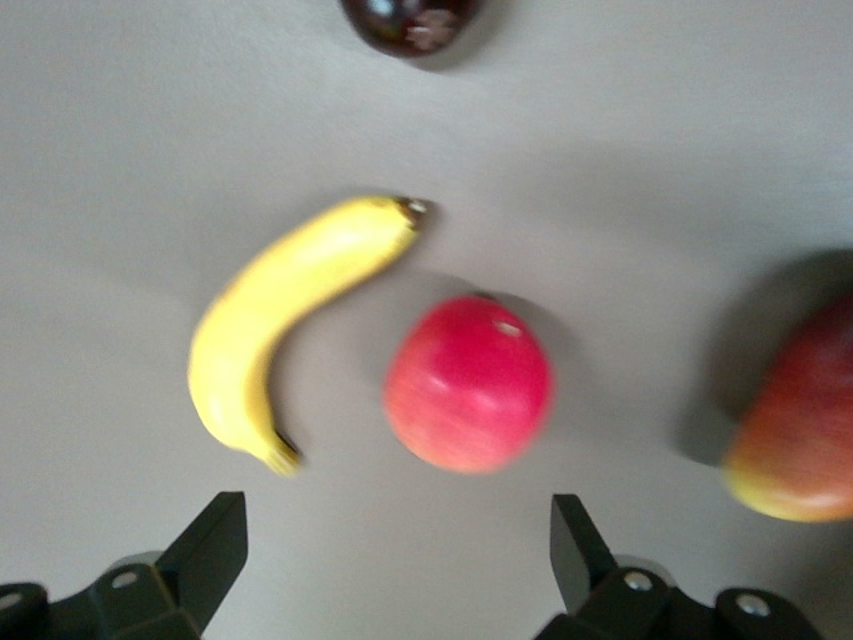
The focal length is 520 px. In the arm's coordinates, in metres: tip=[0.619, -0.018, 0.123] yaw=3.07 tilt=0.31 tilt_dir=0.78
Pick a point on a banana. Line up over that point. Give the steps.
Banana: pixel (363, 234)
Where the gripper would land: (434, 431)
Offset right in the picture: about -0.039 m
Offset up in the picture: about 0.076 m
Picture right, in the arm's axes = (cos(yaw), sin(yaw)) = (cos(3.07), sin(3.07)) = (-0.997, 0.072)
Picture up, in the arm's axes = (-sin(yaw), cos(yaw)) = (-0.072, -0.997)
Move = offset right * picture right + offset up * picture up = -0.039 * (-0.997, 0.072) + 0.076 * (-0.072, -0.997) = (0.033, -0.079) m
Goal = tip + move = (0.619, -0.018) + (0.033, -0.079) = (0.652, -0.097) m
Length of the move = sqrt(0.033^2 + (-0.079)^2) = 0.086 m
Already lined up (within 0.02 m)? 0.086 >= 0.02, so no
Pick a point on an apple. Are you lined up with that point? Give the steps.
Apple: pixel (469, 383)
Where the gripper would land: (434, 431)
Offset right in the picture: about 0.015 m
Offset up in the picture: about 0.022 m
Picture right, in the arm's axes = (cos(yaw), sin(yaw)) = (cos(3.07), sin(3.07)) = (-0.997, 0.072)
Picture up, in the arm's axes = (-sin(yaw), cos(yaw)) = (-0.072, -0.997)
Move = offset right * picture right + offset up * picture up = 0.015 * (-0.997, 0.072) + 0.022 * (-0.072, -0.997) = (-0.017, -0.021) m
Goal = tip + move = (0.619, -0.018) + (-0.017, -0.021) = (0.602, -0.039) m
Length of the move = sqrt((-0.017)^2 + (-0.021)^2) = 0.027 m
Lined up (within 0.02 m)? 0.027 >= 0.02, so no
